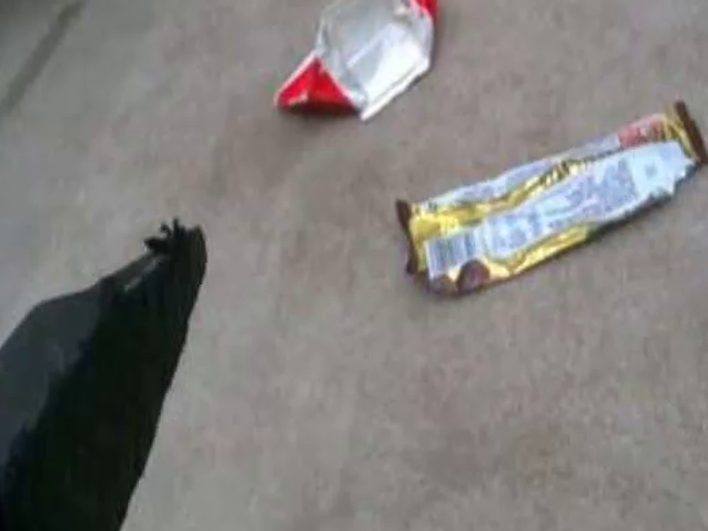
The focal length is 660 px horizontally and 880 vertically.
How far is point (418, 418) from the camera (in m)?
0.388
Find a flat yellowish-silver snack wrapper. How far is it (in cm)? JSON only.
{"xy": [552, 200], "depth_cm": 43.9}
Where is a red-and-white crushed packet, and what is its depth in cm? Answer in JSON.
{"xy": [361, 49], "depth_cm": 56.8}
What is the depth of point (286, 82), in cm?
63.3
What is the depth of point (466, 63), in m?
0.564
